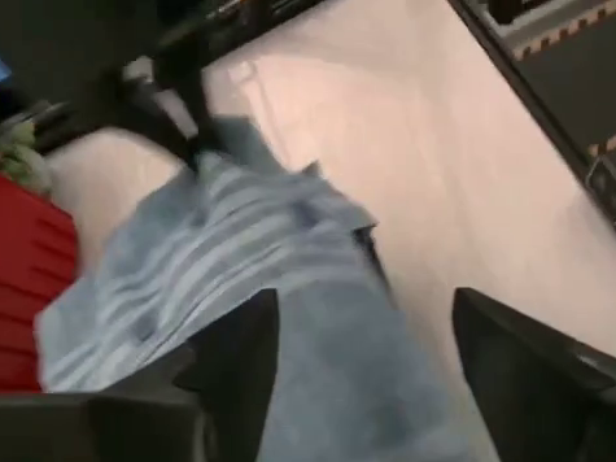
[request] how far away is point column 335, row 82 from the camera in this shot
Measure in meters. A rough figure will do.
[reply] 0.52 meters.
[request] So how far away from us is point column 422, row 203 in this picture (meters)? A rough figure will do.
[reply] 0.40 meters.
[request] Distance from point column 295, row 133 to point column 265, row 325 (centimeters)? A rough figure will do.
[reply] 45 centimeters.
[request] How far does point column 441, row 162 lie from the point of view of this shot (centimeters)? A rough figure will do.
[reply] 41 centimeters.
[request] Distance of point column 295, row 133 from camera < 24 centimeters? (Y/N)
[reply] N.
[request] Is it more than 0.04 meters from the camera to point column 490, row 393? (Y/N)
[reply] Y.
